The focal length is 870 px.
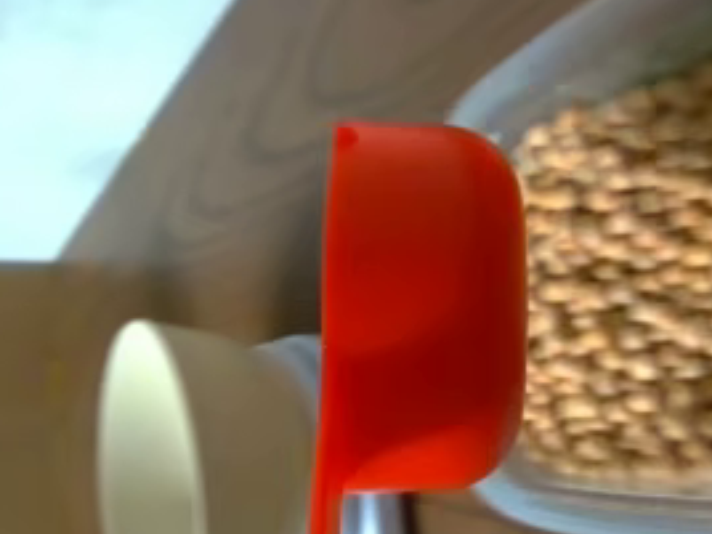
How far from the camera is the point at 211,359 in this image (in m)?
0.376

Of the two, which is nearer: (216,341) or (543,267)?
(543,267)

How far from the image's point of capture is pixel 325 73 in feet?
1.524

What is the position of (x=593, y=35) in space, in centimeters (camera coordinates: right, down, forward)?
(5.2, -5.1, 19.9)

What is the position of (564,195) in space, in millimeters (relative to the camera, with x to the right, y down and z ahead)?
(51, -17, 220)

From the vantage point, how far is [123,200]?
0.834 meters

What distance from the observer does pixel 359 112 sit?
0.432m

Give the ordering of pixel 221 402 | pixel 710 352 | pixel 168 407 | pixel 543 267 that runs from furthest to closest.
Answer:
pixel 168 407
pixel 221 402
pixel 543 267
pixel 710 352

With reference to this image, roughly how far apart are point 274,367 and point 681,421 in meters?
0.236

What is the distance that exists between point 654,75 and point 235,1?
42.6 cm

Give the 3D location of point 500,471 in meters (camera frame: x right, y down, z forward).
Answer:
(0.038, 0.054, 0.227)

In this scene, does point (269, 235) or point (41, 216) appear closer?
point (269, 235)

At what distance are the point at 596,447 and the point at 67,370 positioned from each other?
0.983 m

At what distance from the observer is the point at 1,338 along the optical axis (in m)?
1.121

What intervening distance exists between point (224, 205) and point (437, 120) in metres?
0.251

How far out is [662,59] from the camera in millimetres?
196

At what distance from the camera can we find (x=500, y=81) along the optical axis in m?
0.222

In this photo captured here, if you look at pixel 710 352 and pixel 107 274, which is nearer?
pixel 710 352

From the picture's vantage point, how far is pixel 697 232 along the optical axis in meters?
0.190

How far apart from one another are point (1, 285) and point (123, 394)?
0.764 m

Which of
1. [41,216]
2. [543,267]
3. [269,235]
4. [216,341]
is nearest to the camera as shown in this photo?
[543,267]

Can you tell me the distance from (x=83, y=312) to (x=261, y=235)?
538 mm

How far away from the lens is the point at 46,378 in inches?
44.83
